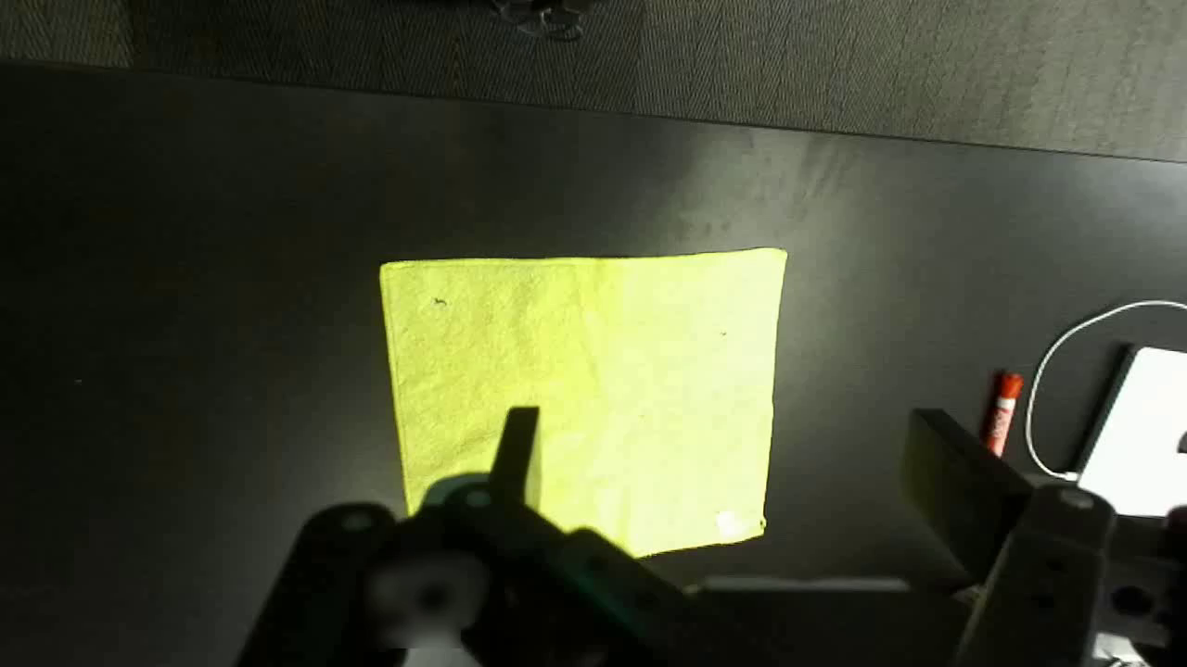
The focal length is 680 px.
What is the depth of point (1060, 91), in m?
1.644
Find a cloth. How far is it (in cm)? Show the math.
Location: (624, 344)
Opposite edges: (396, 413), (771, 400)
Apparent span = sqrt((771 - 396)^2 + (413 - 400)^2) = 375 px
Real span: about 36.1 cm
Distance = focal length * real span / apparent span = 680 * 36.1 / 375 = 65.5 cm
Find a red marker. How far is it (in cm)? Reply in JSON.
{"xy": [1012, 381], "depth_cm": 74.3}
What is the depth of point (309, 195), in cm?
51.0
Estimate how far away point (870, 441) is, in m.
0.739
